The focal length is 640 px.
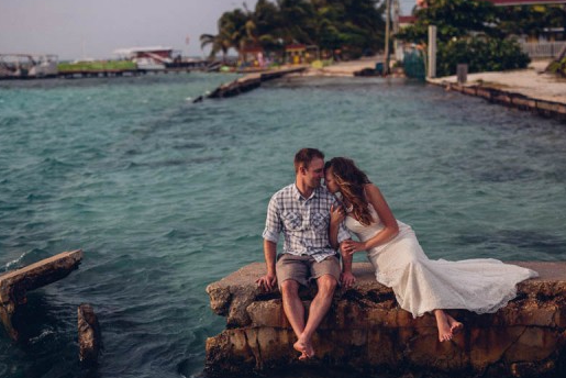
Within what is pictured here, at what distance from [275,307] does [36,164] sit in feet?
55.2

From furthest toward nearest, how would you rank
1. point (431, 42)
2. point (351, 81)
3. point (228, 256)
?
point (351, 81)
point (431, 42)
point (228, 256)

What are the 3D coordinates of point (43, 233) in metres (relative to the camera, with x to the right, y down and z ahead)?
(-4.06, 0.76, 10.88)

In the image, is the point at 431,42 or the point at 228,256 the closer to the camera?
the point at 228,256

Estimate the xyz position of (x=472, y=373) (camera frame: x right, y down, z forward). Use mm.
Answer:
(1461, 1423, 4933)

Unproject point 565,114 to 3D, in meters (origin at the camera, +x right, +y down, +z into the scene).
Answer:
(8.94, -2.35, 20.22)

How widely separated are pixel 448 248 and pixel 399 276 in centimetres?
445

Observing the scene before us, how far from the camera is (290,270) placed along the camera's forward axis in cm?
497

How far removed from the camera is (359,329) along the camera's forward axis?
496cm

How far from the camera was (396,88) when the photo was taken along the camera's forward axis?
133 feet

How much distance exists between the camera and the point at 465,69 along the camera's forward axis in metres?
35.1

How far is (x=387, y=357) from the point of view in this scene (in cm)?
499

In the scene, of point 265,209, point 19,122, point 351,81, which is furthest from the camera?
point 351,81

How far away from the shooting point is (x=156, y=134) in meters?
25.5

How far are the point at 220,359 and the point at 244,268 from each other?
0.82 m

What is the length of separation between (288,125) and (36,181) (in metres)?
11.5

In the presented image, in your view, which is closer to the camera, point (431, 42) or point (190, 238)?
point (190, 238)

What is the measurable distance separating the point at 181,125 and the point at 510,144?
599 inches

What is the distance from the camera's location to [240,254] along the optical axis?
925cm

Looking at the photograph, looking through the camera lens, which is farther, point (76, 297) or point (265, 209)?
point (265, 209)

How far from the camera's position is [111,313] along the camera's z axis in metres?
7.00

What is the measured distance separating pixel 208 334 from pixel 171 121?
2490cm

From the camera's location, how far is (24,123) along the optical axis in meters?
34.8
